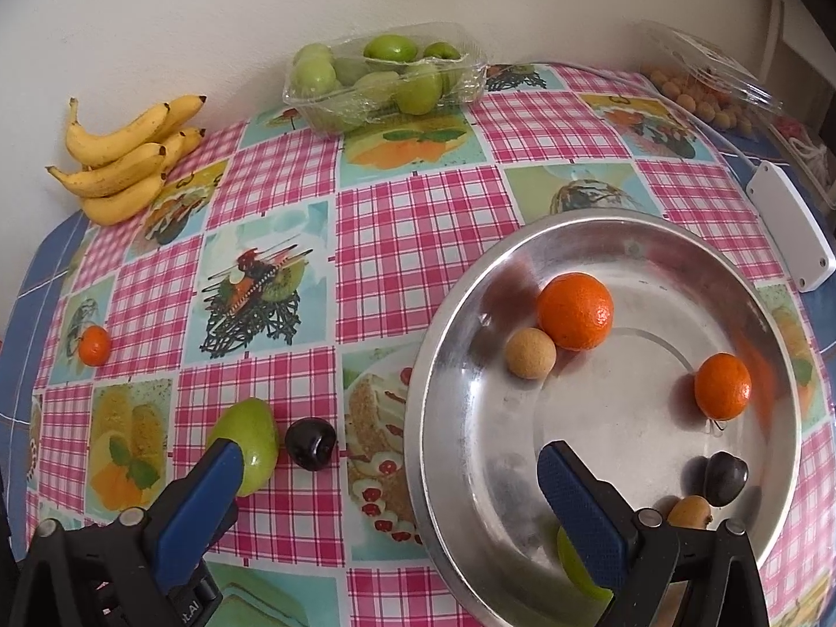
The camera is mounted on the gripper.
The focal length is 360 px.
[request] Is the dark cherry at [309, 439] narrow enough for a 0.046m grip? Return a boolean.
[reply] True
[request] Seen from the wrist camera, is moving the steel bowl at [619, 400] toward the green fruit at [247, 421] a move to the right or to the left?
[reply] Left
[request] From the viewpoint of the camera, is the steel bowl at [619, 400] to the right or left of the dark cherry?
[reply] Right
